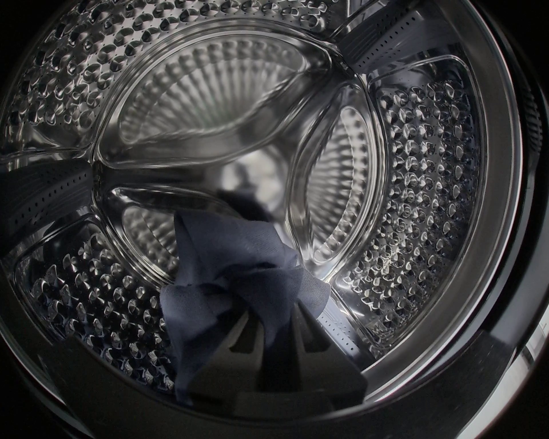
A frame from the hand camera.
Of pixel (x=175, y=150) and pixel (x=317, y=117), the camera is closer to pixel (x=175, y=150).
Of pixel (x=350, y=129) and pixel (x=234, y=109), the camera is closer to pixel (x=234, y=109).
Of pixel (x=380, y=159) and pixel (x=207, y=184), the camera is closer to pixel (x=207, y=184).
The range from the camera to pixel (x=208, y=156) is 6.6in.
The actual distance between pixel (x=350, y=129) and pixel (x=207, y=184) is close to 10.1in.
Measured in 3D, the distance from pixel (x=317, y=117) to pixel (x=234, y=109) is 4.6in.
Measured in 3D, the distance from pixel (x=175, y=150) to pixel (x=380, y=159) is 13.6in.
